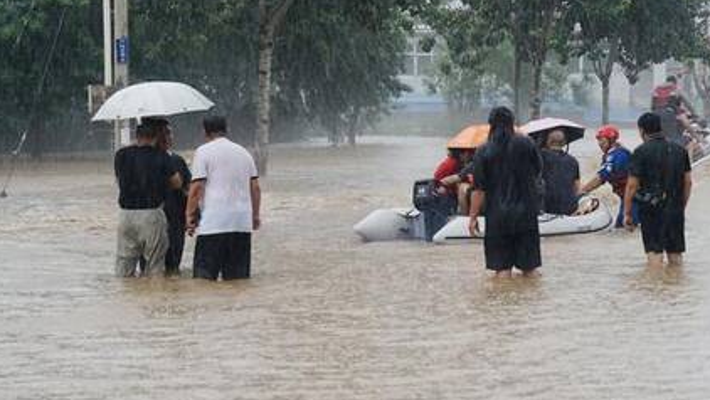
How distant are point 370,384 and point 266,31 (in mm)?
24979

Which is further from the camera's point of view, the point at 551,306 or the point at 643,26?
the point at 643,26

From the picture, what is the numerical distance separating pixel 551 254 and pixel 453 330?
598 cm

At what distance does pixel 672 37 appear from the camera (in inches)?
1921

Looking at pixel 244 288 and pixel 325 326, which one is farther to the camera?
pixel 244 288

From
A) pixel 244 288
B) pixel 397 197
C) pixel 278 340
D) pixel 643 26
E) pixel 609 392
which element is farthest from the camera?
pixel 643 26

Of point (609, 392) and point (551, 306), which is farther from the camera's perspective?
point (551, 306)

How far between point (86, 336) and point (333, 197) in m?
18.2

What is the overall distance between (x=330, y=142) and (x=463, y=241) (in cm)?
5145

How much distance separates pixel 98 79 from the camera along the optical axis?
45.4 metres

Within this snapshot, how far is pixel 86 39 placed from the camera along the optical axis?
143ft

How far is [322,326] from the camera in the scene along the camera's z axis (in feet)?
38.6

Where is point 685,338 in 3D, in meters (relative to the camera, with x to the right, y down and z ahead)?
(2.23, 0.94, 10.82)

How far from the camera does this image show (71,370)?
32.2 feet

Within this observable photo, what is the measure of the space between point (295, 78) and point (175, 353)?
43567 mm

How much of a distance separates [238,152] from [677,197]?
410cm

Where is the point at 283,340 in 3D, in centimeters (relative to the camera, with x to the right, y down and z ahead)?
(-49, 96, 1106)

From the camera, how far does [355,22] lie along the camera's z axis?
36693 mm

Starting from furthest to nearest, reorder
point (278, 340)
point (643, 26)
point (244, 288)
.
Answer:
point (643, 26)
point (244, 288)
point (278, 340)

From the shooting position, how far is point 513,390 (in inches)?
350

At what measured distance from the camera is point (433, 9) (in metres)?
41.7

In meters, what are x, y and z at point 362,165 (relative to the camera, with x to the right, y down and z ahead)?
(0.21, -0.96, 44.96)

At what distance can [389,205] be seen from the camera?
27.0 metres
